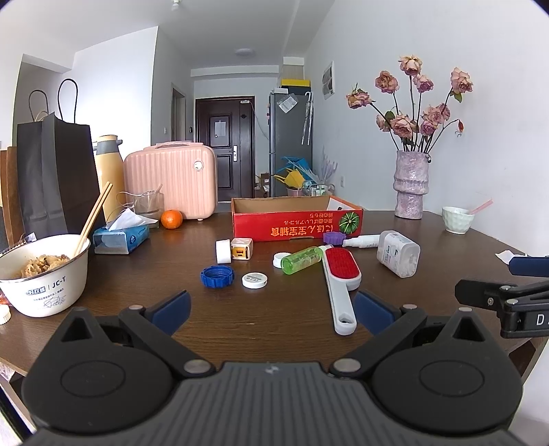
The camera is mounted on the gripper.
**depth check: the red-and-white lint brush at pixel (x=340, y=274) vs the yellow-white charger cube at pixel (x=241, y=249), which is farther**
the yellow-white charger cube

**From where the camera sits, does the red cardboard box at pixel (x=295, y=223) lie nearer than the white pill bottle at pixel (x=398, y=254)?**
no

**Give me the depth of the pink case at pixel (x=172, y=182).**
74.0 cm

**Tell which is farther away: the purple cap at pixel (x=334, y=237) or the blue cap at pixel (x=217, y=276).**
the purple cap

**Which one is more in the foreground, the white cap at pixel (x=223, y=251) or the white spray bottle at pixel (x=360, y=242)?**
the white cap

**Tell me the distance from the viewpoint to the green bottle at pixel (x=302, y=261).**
44.8 cm

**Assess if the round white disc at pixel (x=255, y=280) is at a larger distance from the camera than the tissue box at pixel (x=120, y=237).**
no

